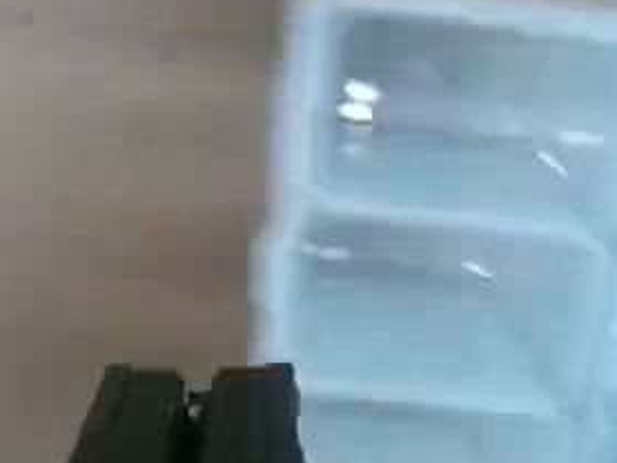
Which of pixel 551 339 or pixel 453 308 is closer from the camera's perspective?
pixel 551 339

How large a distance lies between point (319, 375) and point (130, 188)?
10.9cm

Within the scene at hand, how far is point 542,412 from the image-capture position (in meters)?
0.28

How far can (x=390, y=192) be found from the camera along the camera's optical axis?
0.33 metres

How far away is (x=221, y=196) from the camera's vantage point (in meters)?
0.34

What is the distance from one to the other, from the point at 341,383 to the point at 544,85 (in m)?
0.14

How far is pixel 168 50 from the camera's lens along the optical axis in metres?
0.31

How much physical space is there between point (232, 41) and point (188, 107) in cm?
3.1

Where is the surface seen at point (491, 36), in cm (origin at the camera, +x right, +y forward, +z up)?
(6.7, 31.6, 7.2)

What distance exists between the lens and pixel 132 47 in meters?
0.31

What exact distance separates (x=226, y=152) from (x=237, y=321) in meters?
0.07

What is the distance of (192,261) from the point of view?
13.52 inches

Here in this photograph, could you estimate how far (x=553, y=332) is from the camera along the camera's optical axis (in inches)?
11.96

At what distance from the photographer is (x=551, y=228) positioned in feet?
0.96

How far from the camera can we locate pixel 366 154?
32.9 centimetres

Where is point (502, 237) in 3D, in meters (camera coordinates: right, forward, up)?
(0.074, 0.340, -0.001)

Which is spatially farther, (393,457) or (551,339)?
(393,457)

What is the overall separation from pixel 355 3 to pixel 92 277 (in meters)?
0.18

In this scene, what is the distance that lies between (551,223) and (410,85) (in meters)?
0.07

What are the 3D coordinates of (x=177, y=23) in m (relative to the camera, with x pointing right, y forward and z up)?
(-0.049, 0.310, 0.077)
